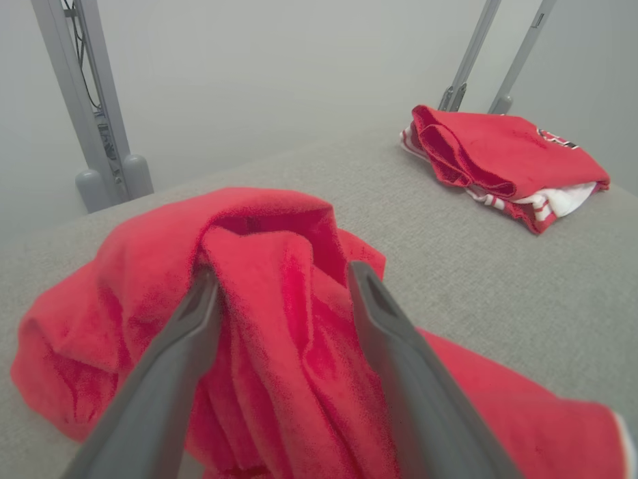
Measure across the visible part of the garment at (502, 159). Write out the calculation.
True size ≈ 19.4 cm
Endpoints: (413, 111), (582, 203)
Apparent size = √((582 − 413)² + (203 − 111)²) = 192 px
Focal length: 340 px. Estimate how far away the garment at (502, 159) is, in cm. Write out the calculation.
Depth = focal length × true size ÷ apparent size = 340 × 19.4 ÷ 192 = 34.4 cm
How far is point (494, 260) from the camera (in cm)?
26.3
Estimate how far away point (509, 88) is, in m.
0.96
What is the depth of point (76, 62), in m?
0.44
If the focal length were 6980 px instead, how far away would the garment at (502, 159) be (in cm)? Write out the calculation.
Depth = focal length × true size ÷ apparent size = 6980 × 19.4 ÷ 192 = 705.3 cm
